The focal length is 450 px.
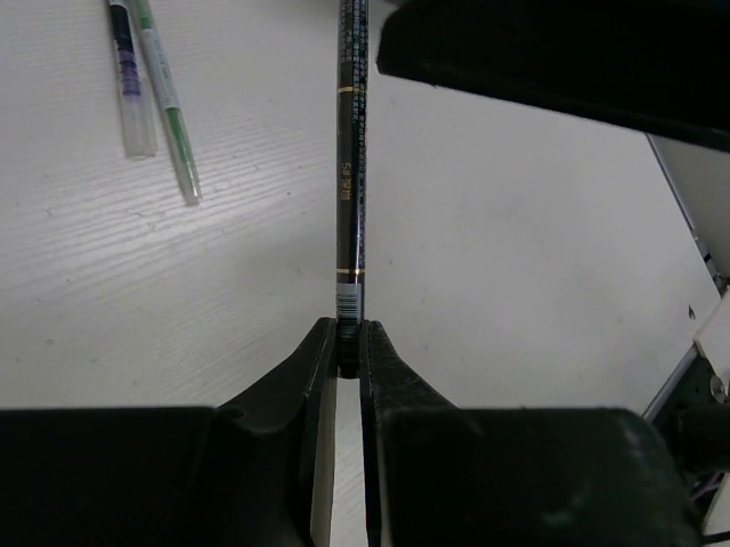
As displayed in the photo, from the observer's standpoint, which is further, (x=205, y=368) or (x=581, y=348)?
(x=581, y=348)

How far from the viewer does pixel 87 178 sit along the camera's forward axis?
22.3 cm

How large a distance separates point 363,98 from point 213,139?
155mm

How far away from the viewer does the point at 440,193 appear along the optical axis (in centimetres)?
34.9

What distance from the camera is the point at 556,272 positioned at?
40.1 cm

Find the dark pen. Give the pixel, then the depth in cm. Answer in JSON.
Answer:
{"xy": [351, 171], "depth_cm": 14.0}

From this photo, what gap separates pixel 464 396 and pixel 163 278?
21.2 cm

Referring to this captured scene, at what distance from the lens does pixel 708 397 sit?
0.47 meters

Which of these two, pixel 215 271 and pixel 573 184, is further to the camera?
pixel 573 184

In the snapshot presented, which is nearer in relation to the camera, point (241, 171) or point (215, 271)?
point (215, 271)

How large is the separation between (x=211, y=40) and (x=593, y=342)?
39.1 cm

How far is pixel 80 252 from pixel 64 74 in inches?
3.75

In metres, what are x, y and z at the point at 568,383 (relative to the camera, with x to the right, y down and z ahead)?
(0.170, 0.088, 0.377)

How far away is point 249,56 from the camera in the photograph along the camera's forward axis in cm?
28.7

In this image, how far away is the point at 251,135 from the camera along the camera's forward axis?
276 mm

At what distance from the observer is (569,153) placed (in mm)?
457

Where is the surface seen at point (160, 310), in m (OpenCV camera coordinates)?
(-0.107, 0.016, 0.228)

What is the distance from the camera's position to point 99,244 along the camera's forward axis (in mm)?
220
